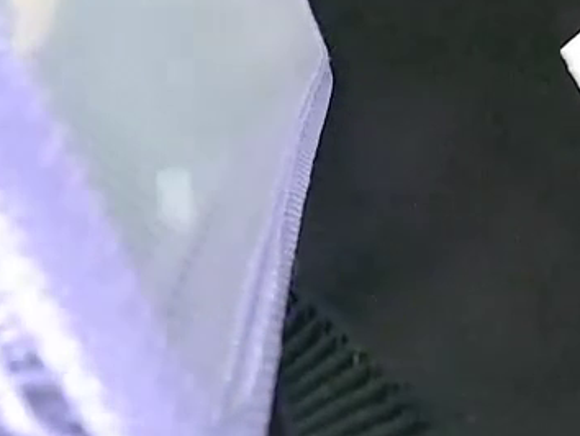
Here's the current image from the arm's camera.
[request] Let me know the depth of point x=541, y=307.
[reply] 28.1 cm
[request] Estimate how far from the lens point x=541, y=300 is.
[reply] 28.0 cm
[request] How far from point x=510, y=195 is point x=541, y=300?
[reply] 4.3 cm
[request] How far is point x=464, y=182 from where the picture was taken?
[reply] 26.5 cm
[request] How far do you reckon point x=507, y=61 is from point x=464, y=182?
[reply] 4.4 cm
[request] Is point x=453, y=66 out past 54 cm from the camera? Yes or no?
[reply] no
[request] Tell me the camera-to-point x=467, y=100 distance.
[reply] 25.7 cm
